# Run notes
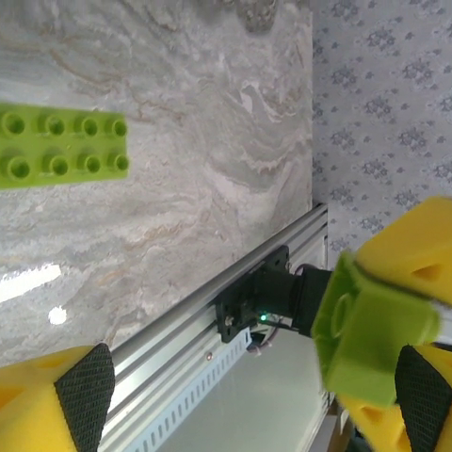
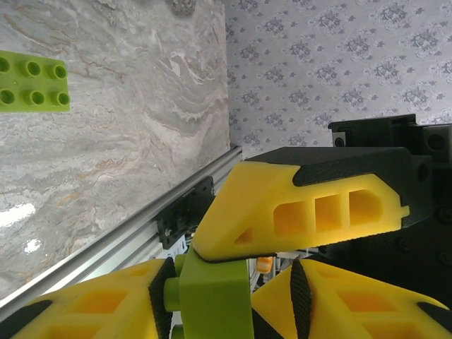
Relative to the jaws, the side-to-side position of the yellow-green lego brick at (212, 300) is 0.5 centimeters left.
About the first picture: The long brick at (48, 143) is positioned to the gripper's left.
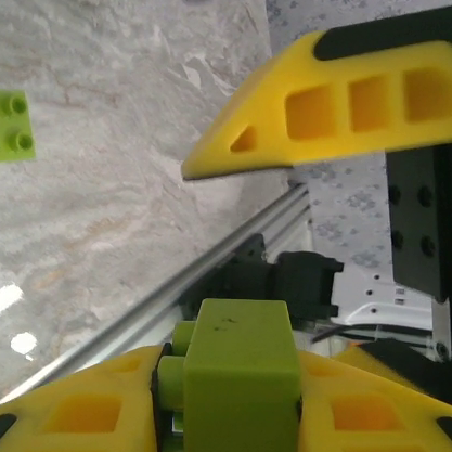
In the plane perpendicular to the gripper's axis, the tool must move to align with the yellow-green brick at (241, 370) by 0.3 centimeters right and 1.8 centimeters up.
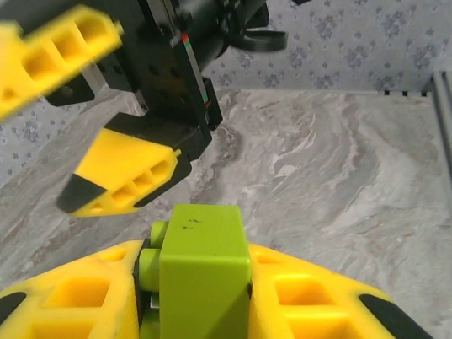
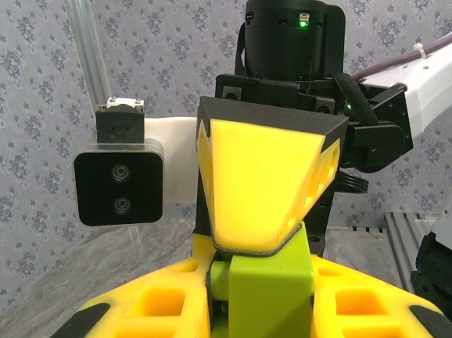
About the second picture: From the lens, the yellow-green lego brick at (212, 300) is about 6.9 centimeters away.
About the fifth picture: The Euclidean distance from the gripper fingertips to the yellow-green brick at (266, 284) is 2.4 centimeters.
